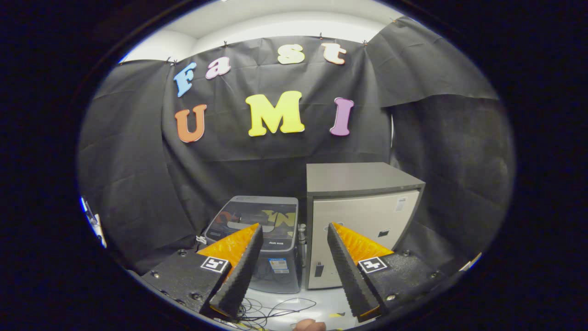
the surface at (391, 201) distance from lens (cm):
36.1
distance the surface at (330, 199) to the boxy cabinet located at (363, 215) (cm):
12.4
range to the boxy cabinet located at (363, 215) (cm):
37.9
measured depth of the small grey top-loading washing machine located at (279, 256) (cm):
43.7
